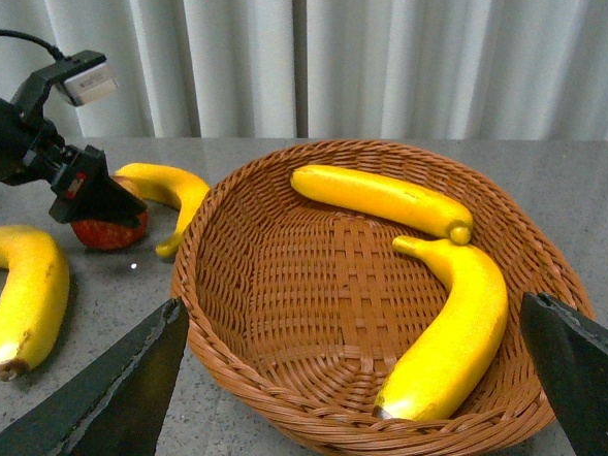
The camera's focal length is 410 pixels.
The apple basket near (304, 301) is the target. Which way does the banana near (435, 376) have to move in the image to reach it, right or left?
left
To reach the banana near (435, 376) in this image, which way should the apple basket near (304, 301) go vertically?
down
Would the fingertips end up beyond the banana near (435, 376) if the gripper moved forward exactly 200 mm? Write 1 for yes and 0 for no.
1
